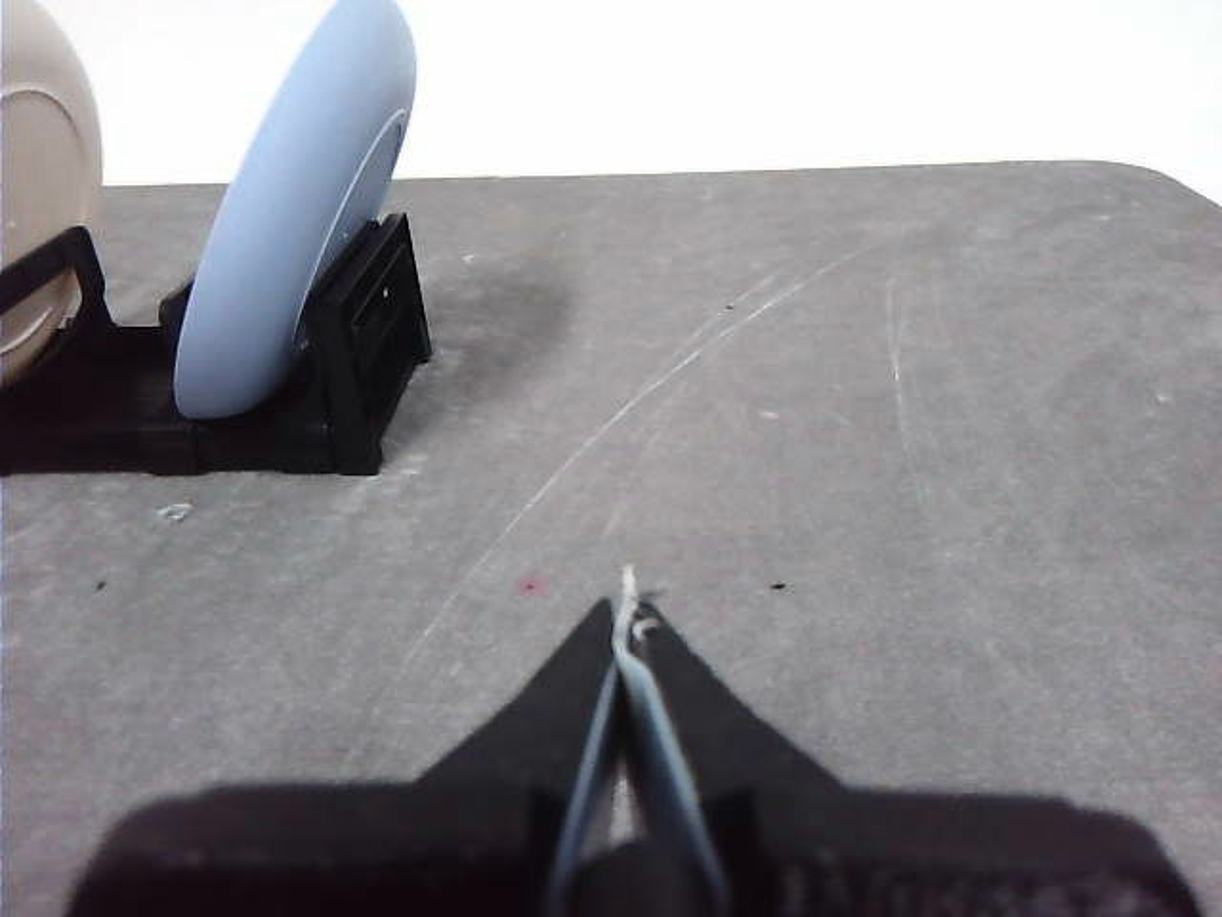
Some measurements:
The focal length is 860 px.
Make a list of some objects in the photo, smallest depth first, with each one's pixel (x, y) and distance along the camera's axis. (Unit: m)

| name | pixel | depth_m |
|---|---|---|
| light blue plate | [319, 165] | 0.292 |
| beige plate | [48, 113] | 0.375 |

